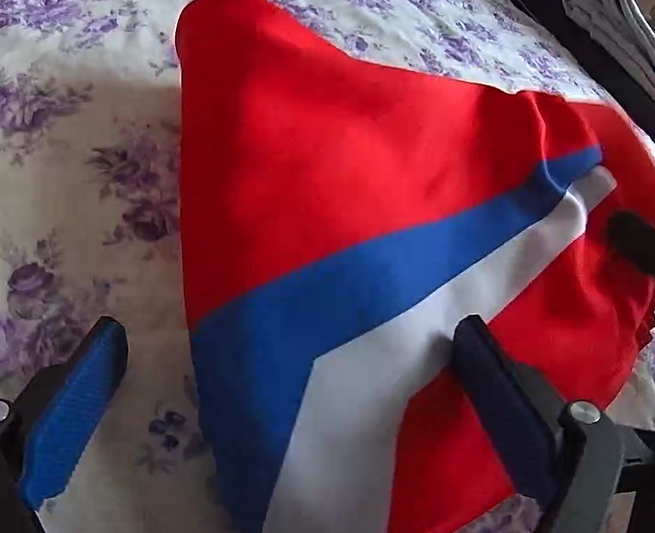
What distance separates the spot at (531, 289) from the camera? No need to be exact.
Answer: 14 centimeters
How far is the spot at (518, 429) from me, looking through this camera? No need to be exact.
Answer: 8 centimeters
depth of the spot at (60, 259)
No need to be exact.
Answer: 12 centimeters
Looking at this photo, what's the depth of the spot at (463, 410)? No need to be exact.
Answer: 11 centimeters
